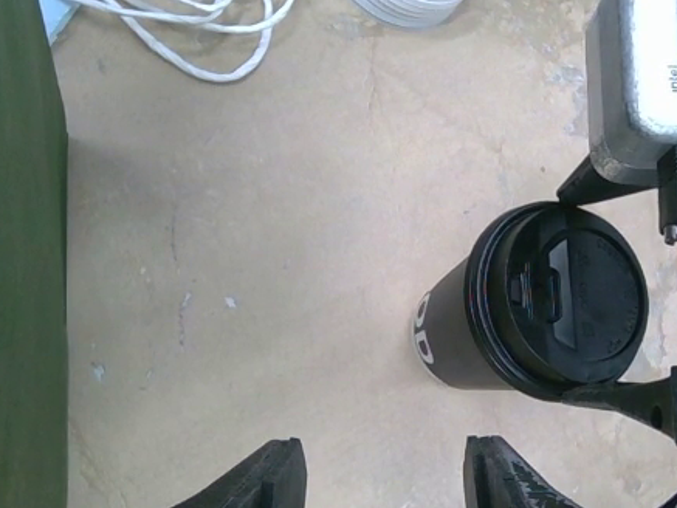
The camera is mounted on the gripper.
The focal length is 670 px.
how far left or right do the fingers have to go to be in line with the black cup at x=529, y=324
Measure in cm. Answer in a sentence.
For the fingers to line up with the black cup at x=529, y=324, the hand should shift 5.2 centimeters to the right.
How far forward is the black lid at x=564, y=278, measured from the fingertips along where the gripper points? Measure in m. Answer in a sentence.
Along where the gripper points, the separation between its tips and the black lid at x=564, y=278 is 0.130 meters.
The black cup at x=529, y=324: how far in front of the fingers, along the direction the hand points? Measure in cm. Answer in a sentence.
Looking down the gripper's axis, the fingertips are behind the black cup at x=529, y=324 by 10.7 centimeters.
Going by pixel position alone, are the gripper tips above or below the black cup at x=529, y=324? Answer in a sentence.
The gripper tips appear below the black cup at x=529, y=324 in the picture.
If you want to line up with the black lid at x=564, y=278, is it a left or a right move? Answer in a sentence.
The black lid at x=564, y=278 is positioned to the gripper's right.
